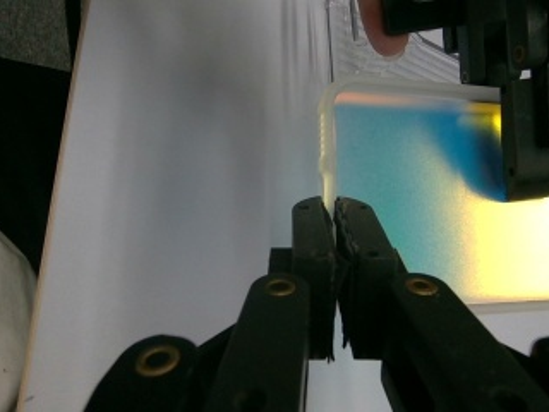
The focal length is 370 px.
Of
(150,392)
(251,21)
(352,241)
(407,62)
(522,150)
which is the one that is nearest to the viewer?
(150,392)

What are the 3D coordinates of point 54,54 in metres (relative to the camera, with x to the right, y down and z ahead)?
(-0.518, -0.358, 0.906)

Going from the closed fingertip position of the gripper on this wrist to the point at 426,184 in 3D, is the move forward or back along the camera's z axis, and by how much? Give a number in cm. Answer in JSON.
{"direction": "forward", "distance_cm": 5.0}

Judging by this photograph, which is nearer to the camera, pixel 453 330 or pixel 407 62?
pixel 453 330

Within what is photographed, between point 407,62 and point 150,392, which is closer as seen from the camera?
point 150,392

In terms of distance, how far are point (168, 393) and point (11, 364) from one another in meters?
0.182

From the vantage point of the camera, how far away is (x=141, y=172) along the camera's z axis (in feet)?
0.591

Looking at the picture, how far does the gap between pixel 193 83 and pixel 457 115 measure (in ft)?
0.450

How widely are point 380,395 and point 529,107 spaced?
0.162m

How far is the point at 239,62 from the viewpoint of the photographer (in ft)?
0.739

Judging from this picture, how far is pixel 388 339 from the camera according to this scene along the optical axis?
3.00 inches

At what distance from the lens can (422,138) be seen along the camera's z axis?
0.165 metres

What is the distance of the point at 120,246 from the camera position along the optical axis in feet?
0.548

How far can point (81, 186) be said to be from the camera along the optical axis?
6.57 inches

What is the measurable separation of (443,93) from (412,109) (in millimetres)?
16

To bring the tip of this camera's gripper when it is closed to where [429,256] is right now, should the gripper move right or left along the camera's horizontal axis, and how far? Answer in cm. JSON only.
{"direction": "right", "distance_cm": 5.0}

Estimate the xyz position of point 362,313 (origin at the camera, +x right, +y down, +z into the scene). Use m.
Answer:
(0.020, 0.024, 0.082)

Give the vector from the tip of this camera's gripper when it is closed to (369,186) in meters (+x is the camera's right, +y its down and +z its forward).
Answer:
(0.025, -0.015, 0.047)

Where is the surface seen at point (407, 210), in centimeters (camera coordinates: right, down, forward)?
(5.8, 0.2, 15.8)

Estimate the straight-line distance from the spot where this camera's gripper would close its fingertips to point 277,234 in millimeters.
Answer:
93

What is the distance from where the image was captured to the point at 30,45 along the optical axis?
0.886m

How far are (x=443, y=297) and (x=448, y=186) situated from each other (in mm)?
108

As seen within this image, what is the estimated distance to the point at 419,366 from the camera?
5.9 centimetres

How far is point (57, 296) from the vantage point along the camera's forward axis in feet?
0.498

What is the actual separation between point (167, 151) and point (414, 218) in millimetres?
122

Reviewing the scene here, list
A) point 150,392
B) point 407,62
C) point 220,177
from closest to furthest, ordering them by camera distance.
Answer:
point 150,392 → point 220,177 → point 407,62
